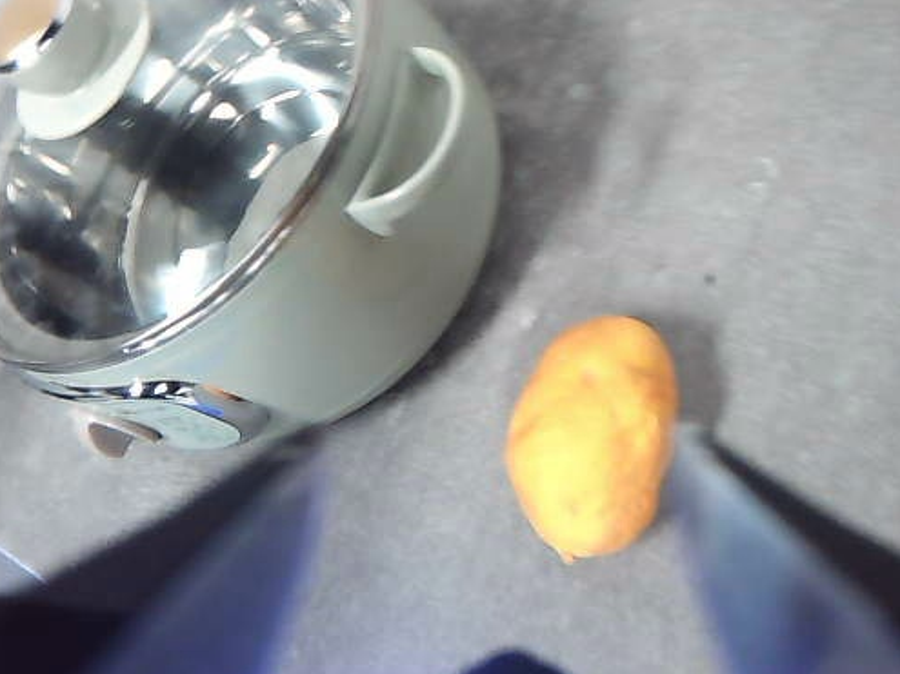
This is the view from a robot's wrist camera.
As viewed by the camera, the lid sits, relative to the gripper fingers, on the left.
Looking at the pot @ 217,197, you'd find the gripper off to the right in this shot.
